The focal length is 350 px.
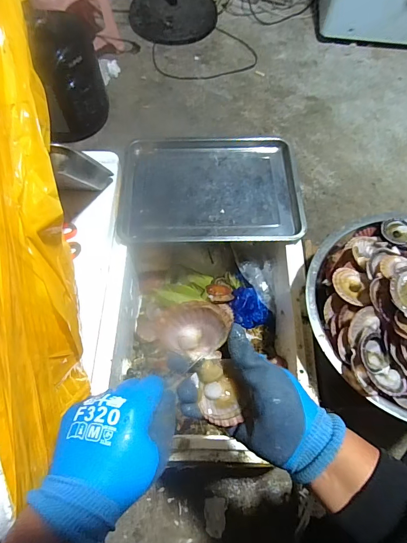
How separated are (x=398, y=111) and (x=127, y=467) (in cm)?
154.8

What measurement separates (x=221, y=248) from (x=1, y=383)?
614mm

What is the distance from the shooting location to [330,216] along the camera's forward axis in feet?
3.64

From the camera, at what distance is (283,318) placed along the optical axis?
2.345 feet

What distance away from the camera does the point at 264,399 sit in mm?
319

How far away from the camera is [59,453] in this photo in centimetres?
28.7

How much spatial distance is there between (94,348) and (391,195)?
1036 millimetres

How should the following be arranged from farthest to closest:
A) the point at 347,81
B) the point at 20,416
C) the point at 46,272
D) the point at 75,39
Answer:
the point at 347,81 > the point at 75,39 > the point at 46,272 > the point at 20,416

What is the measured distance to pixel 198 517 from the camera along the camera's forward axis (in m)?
0.72

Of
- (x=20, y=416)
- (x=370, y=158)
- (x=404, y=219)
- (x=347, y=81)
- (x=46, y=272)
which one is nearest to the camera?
(x=20, y=416)

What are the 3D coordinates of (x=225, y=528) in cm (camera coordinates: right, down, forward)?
(4.6, 54.5, 70.5)

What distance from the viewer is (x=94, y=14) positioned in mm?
1510

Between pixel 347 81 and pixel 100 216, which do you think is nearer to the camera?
pixel 100 216

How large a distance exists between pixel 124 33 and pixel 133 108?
412mm

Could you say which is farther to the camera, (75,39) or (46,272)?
(75,39)

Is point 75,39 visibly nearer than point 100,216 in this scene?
No

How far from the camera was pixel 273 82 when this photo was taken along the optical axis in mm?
1425

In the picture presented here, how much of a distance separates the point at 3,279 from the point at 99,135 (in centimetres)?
107.0

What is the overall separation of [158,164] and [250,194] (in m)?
0.23

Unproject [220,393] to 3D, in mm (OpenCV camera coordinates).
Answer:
(18, 129, 358)

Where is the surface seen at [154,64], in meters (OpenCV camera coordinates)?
(-0.201, -0.831, 1.447)

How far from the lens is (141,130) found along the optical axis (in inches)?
49.97

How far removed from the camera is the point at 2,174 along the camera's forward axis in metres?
0.34
